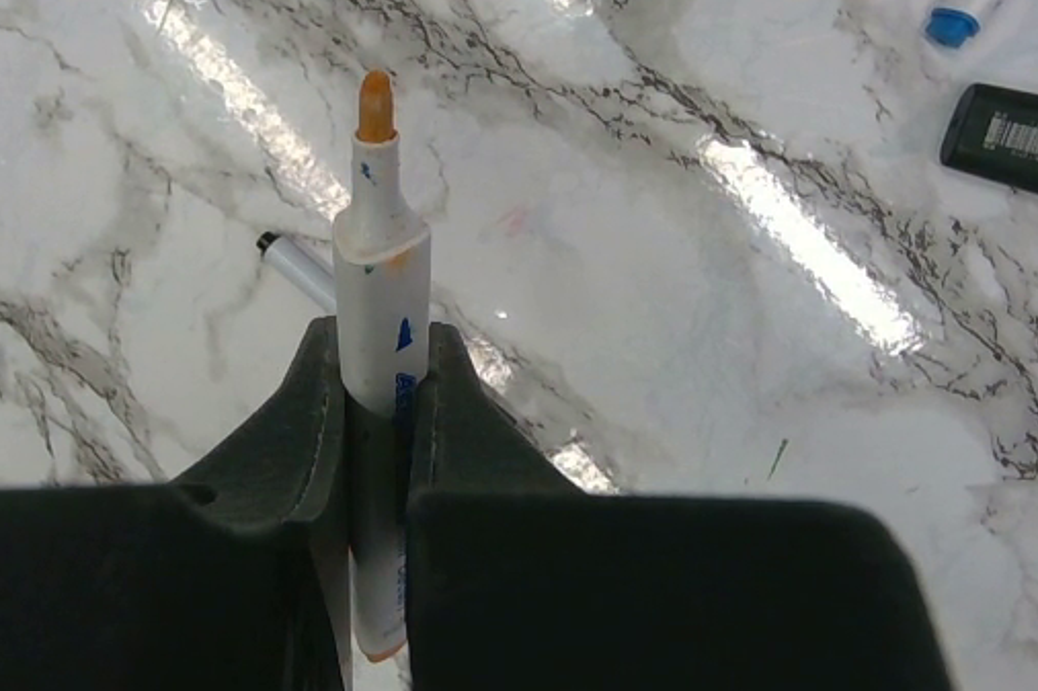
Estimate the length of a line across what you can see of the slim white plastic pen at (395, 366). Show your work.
Actual size ≈ 1.2 cm
Edges: (341, 366), (427, 366)
Size in the image = 427 - 341 = 86 px
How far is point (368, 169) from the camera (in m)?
0.094
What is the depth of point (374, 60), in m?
0.263
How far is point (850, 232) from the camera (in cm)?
23.6
